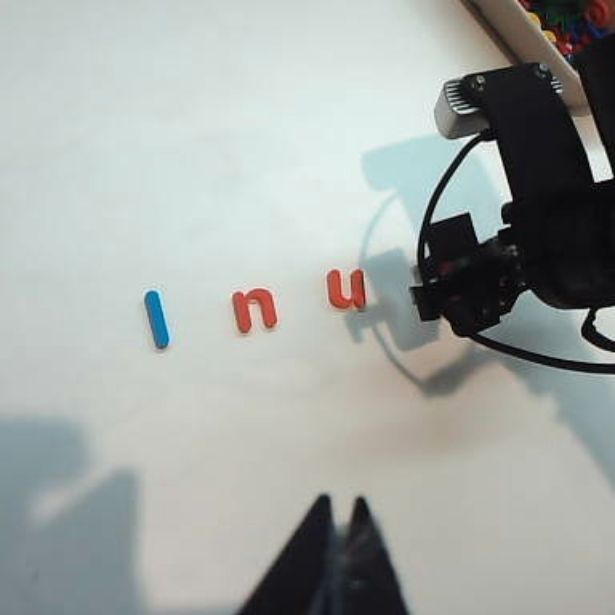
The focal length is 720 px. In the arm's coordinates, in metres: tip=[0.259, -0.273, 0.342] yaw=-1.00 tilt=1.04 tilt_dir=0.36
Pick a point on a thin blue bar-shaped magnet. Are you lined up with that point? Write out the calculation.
Thin blue bar-shaped magnet: at (152, 303)
Going straight down, the gripper lands at: (171, 595)
Error right in the picture ≈ -0.035 m
Error up in the picture ≈ 0.141 m
Picture right, in the arm's axes = (cos(yaw), sin(yaw)) = (cos(-1.00), sin(-1.00)) = (0.540, -0.841)
Picture up, in the arm's axes = (-sin(yaw), cos(yaw)) = (0.841, 0.540)
Move = error right * picture right + error up * picture up = -0.035 * (0.540, -0.841) + 0.141 * (0.841, 0.540) = (0.100, 0.106) m
New position = tip + move = (0.259, -0.273) + (0.100, 0.106) = (0.359, -0.167) m
Distance to move = sqrt(0.100^2 + 0.106^2) = 0.146 m
Lined up (within 0.02 m)? 0.146 >= 0.02, so no
